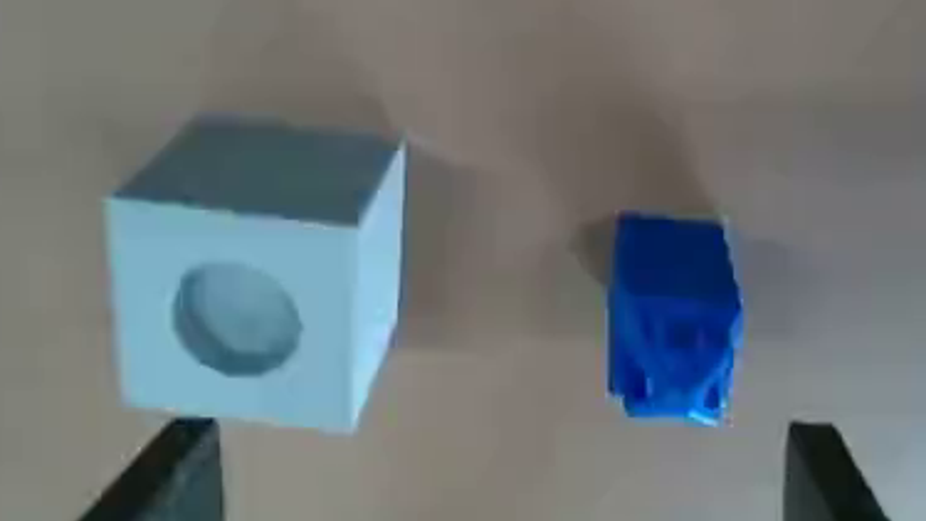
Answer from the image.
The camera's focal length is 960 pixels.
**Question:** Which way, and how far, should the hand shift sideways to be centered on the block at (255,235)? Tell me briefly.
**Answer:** Should be 10.3 cm left.

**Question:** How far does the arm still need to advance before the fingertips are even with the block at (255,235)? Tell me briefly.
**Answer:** Looks like 18.2 cm.

